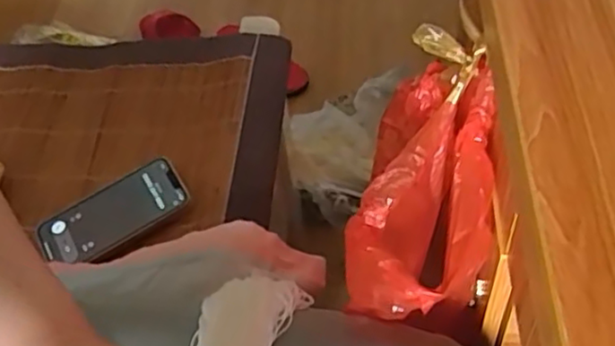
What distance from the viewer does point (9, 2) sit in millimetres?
1810

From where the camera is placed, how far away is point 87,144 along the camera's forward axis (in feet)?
2.383

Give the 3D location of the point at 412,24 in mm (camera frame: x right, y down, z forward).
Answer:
(283, -399, 1769)

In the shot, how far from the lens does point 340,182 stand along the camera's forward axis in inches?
39.41

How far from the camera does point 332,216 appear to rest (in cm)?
100.3

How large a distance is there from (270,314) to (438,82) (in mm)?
192

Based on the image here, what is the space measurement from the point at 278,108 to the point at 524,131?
0.531 meters

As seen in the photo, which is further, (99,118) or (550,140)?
(99,118)

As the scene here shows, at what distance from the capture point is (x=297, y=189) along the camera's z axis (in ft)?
3.639

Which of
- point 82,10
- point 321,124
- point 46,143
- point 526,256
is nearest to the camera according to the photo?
point 526,256

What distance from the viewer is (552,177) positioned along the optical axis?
0.703 feet

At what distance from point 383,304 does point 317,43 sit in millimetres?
1460

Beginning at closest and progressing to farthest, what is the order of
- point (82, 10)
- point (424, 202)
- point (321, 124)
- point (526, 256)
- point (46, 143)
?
point (526, 256)
point (424, 202)
point (46, 143)
point (321, 124)
point (82, 10)

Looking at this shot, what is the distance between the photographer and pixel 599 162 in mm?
217

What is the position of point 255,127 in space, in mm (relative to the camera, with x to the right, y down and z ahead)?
(-58, -50, 725)

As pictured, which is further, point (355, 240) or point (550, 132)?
point (355, 240)

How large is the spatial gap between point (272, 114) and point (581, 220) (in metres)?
0.552

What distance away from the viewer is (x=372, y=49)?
1782mm

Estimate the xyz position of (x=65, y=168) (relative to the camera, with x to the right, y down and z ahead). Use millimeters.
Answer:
(-263, -5, 717)

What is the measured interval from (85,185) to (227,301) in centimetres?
34.1

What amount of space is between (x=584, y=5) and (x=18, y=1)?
1.829 meters

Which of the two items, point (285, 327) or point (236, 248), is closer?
point (285, 327)

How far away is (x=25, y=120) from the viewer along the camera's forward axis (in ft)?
2.452
